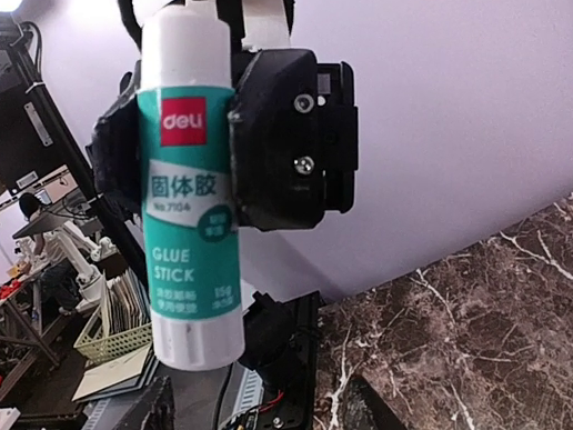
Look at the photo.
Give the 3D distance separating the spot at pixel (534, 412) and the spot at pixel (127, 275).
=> Roughly 92.2 cm
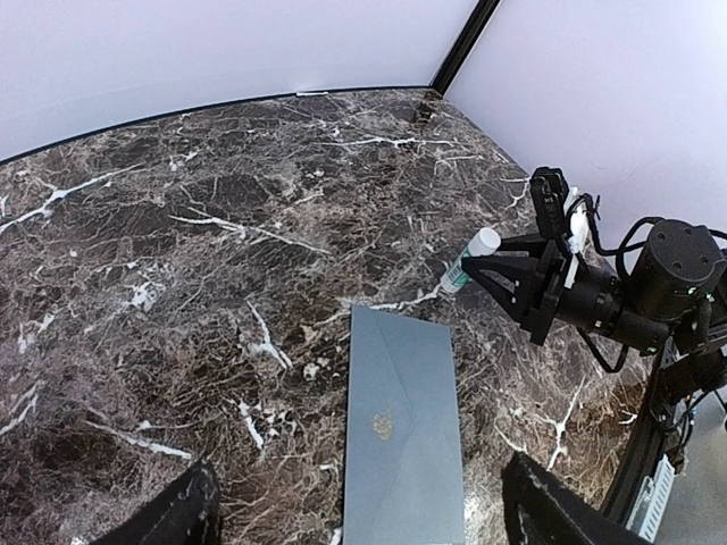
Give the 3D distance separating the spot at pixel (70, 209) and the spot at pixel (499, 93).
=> Roughly 82.6 cm
